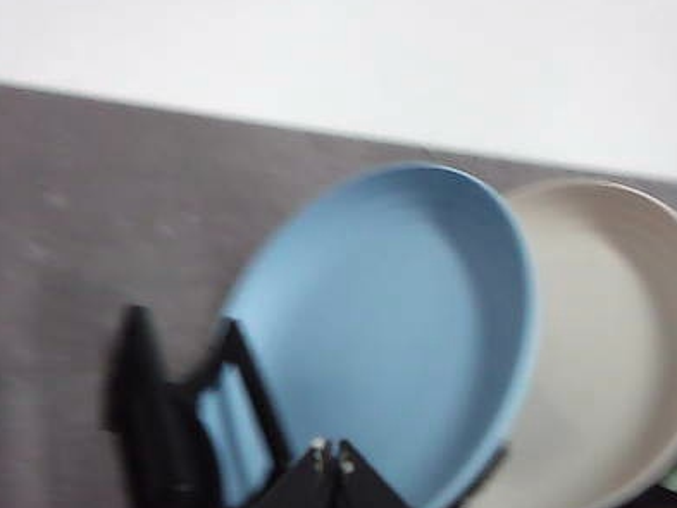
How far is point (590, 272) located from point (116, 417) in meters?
0.268

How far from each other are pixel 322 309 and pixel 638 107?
67.3 centimetres

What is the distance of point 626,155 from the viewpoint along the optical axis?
0.993 meters

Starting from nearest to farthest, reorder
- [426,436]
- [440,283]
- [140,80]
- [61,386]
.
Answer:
1. [426,436]
2. [440,283]
3. [61,386]
4. [140,80]

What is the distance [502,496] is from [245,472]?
0.132m

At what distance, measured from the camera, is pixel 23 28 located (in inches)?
26.75

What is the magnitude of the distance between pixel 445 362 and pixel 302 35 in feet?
1.605

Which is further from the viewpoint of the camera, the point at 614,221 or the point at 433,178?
the point at 614,221

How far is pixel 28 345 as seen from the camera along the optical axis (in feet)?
1.429

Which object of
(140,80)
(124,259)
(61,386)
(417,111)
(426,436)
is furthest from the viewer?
(417,111)

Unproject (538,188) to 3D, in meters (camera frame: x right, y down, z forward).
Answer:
(0.115, -0.038, 0.457)

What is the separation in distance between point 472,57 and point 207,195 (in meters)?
0.355

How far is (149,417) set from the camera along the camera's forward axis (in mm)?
332

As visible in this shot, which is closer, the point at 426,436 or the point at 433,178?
the point at 426,436

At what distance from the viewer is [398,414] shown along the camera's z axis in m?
0.360

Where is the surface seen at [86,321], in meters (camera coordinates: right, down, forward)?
(-0.151, 0.041, 0.468)

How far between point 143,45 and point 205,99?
3.09 inches

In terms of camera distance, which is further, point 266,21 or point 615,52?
point 615,52

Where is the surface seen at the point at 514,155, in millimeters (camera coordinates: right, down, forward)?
(207, -115, 938)

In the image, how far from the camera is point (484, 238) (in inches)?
14.36

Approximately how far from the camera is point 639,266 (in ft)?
1.379

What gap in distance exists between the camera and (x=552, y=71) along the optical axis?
0.882 m

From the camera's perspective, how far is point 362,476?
112 millimetres
